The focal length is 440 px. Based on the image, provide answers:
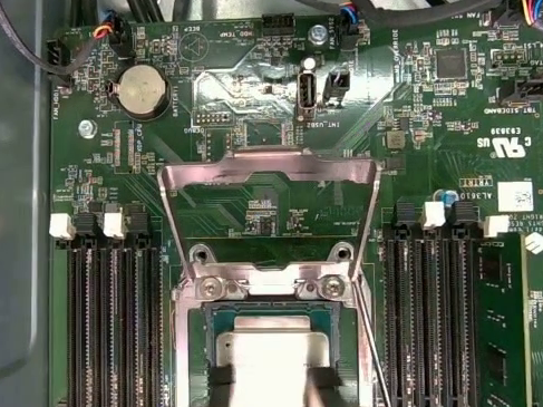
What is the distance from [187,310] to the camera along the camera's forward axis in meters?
0.170

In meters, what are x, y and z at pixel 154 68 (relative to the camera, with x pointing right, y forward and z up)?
(-0.047, 0.174, 0.054)

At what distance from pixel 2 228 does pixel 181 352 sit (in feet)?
0.262

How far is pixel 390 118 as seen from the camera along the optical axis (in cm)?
17.7

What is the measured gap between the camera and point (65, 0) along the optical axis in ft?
0.634

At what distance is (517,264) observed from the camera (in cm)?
14.2

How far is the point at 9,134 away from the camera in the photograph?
0.508 feet

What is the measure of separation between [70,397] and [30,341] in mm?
27

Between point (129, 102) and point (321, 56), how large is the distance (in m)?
0.079

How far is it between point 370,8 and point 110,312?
150 mm

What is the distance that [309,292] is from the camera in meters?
0.168

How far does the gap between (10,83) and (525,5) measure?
187mm

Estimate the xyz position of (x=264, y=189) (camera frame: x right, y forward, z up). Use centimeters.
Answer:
(-0.3, 17.6, 0.6)

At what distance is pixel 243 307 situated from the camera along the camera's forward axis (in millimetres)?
167

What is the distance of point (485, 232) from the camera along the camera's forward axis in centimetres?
15.7

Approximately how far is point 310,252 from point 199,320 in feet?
0.167

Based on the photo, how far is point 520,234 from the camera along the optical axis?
0.141 m

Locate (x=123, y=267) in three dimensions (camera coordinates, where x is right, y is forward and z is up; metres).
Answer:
(-0.058, 0.170, -0.025)
